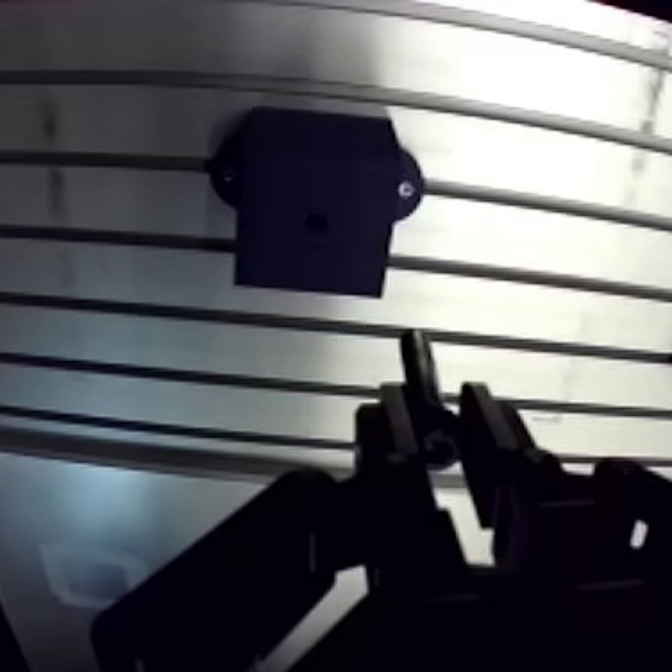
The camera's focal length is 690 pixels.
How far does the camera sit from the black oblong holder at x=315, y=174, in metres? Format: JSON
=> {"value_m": 0.307}
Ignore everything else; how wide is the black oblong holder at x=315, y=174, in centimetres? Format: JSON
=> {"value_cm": 10.8}
